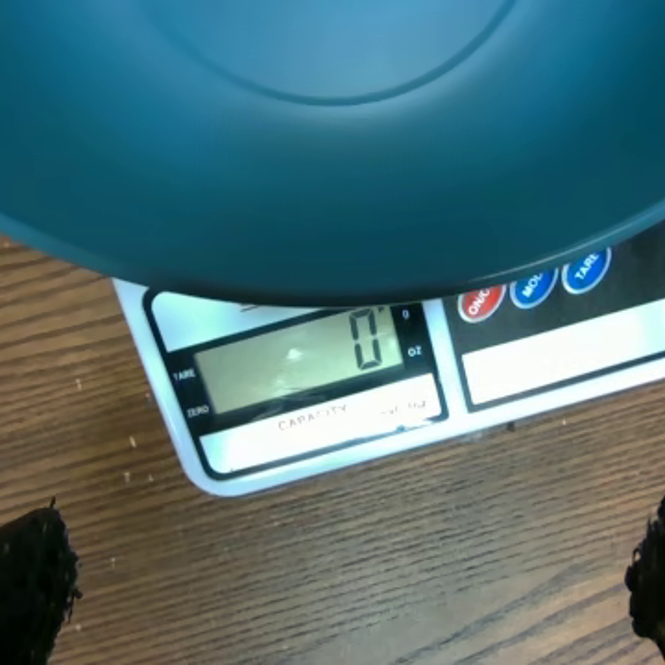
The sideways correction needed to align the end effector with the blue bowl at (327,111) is 0.9 centimeters left.
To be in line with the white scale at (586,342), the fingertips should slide 6.0 centimeters right.
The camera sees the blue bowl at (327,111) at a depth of 14.4 centimeters.
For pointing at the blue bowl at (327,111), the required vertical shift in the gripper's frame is up.
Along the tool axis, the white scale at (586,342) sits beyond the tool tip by 7.5 centimeters.
